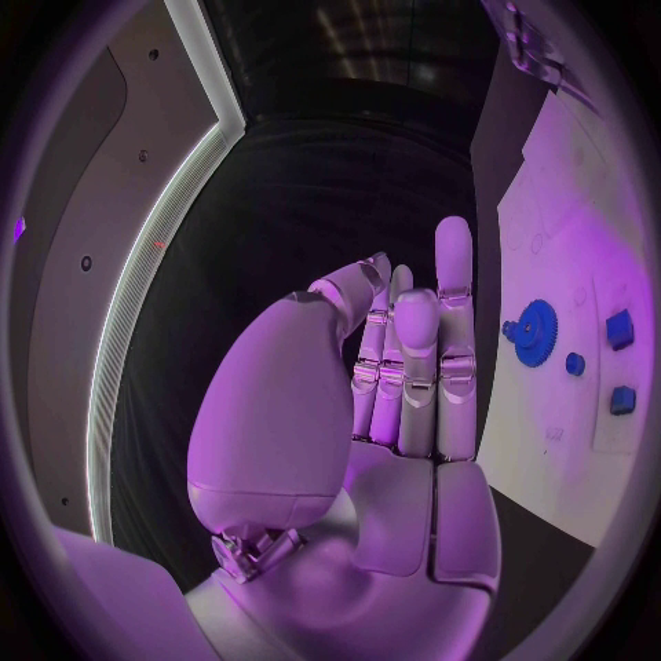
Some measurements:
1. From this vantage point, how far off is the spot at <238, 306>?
The depth of the spot at <238, 306> is 62.9 centimetres.
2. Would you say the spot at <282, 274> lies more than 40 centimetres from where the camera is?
Yep.
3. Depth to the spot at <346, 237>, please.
The spot at <346, 237> appears at a camera distance of 59.9 centimetres.
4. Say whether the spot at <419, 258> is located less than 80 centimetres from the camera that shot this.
Yep.
